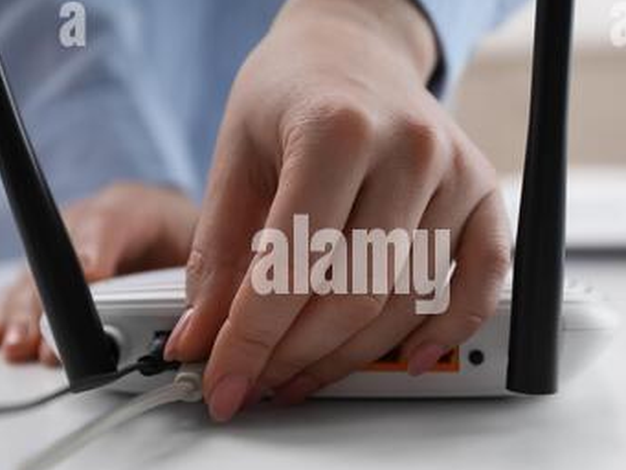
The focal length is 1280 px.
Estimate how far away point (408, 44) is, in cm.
43.1
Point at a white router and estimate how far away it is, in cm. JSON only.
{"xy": [379, 379], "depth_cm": 41.3}
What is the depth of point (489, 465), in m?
0.37
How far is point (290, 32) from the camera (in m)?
0.40
